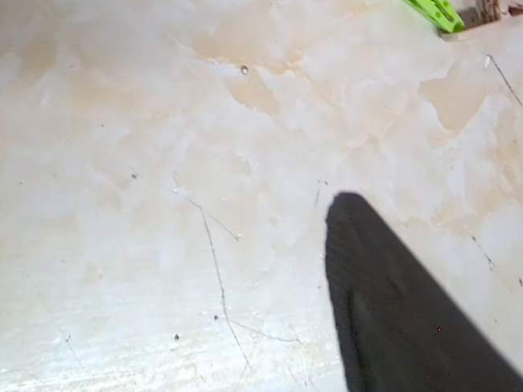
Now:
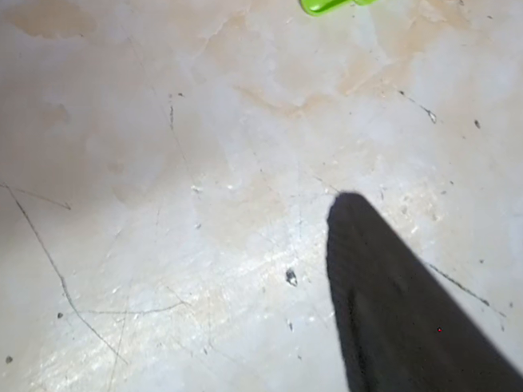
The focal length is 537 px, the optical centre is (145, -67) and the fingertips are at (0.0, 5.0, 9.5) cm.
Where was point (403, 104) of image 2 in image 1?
[473, 248]
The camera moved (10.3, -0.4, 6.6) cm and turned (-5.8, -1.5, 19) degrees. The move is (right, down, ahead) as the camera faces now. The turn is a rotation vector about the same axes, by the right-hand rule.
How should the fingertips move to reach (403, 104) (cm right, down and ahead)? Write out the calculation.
Match in image 1: (473, 248)
Lens distortion: small
With the camera's turn undone = (473, 248) rotated by (5.8, 1.5, -19) degrees = (553, 64)
Parallax in x = 553 - 403 = 150 px
Pixels from centre = 553 - 145 = 408 px
Depth = (focal length * move right - pixels from centre * move ahead) / parallax = (537 * 10.3 - 408 * 6.6) / 150 = (5531.1 - 2692.8) / 150 = 2838.3 / 150 = 18.9 cm
Right of the camera ~ 9.1 cm
Down from the camera ~ 5.7 cm
Offset = (right, down, depth) - fingertips = (9.1, 5.7, 18.9) - (0.0, 5.0, 9.5) = (9.1, 0.7, 9.4) cm
Between the fingers? no
